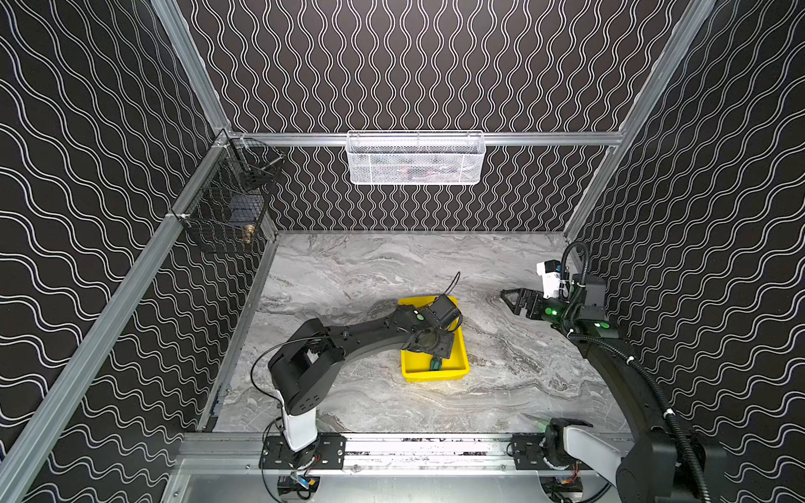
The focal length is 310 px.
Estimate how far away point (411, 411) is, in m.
0.83
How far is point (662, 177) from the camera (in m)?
0.81
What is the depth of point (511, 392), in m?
0.86
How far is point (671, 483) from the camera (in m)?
0.40
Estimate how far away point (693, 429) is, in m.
0.42
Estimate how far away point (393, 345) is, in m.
0.59
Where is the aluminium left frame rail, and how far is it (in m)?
(93, 336), 0.530 m
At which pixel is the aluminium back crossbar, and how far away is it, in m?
(234, 138), 0.929 m
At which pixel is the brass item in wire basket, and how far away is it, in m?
(247, 232), 0.836 m
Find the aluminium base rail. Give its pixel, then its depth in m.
(199, 454), 0.772 m
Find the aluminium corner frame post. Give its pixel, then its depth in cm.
(614, 156), 97.6 cm
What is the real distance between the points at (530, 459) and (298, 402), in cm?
59.6
